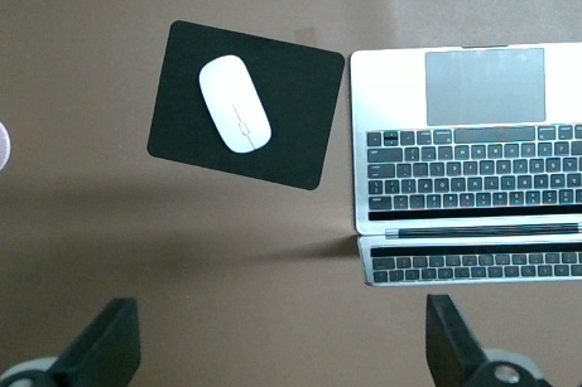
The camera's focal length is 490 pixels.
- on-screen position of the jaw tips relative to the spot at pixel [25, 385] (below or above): above
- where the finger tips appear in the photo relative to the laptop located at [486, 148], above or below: below
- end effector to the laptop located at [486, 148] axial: 39.1 cm
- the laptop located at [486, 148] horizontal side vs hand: right
